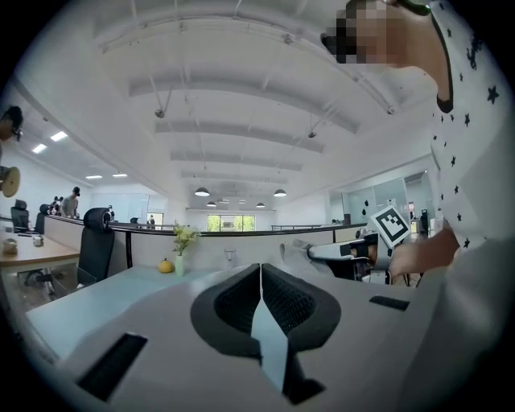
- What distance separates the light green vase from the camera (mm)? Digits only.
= 604
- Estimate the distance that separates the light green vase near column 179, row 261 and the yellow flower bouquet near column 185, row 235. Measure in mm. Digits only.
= 165
